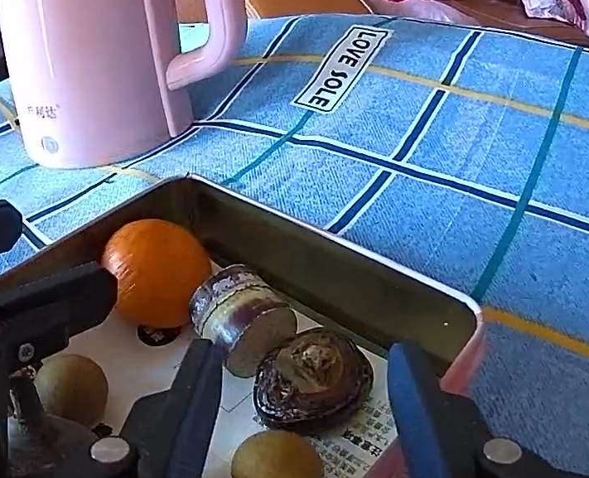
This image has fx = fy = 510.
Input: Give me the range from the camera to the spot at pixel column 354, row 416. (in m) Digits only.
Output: 0.169
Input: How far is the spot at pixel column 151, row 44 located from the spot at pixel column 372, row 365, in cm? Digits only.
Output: 25.5
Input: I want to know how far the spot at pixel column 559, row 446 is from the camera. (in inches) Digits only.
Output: 5.9
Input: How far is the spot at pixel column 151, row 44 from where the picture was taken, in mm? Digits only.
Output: 317
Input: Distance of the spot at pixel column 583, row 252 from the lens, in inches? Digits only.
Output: 8.7
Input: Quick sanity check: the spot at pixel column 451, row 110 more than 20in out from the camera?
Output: No.
